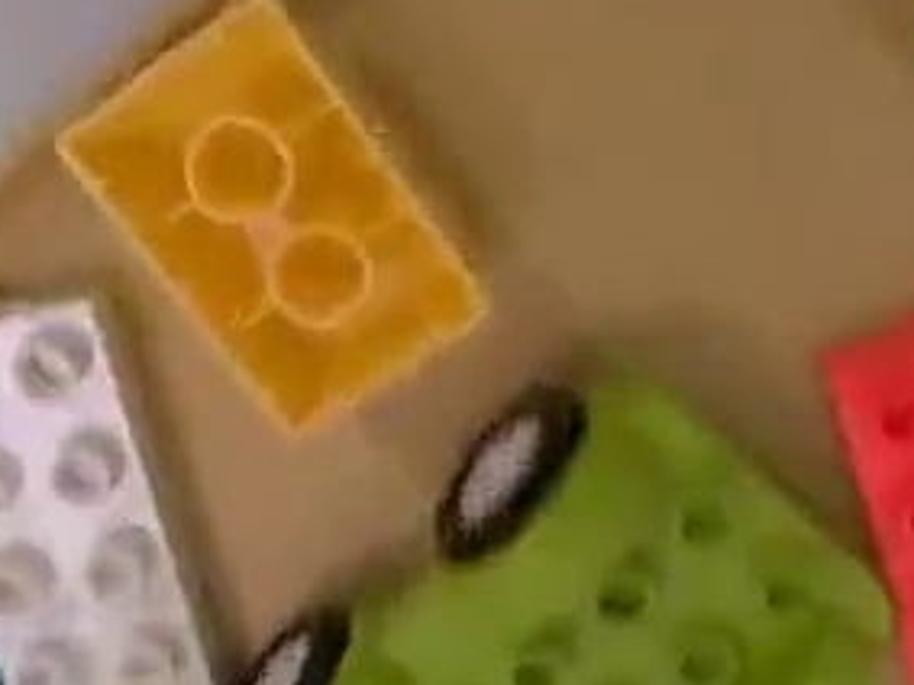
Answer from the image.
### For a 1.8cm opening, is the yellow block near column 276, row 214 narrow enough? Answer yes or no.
No.

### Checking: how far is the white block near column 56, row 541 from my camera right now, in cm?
Approximately 19.1cm.

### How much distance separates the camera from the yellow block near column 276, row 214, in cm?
Approximately 16.1cm.

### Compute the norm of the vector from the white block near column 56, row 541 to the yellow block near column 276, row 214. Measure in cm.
Approximately 6.7cm.

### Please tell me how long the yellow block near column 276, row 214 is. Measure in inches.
Approximately 2.0in.

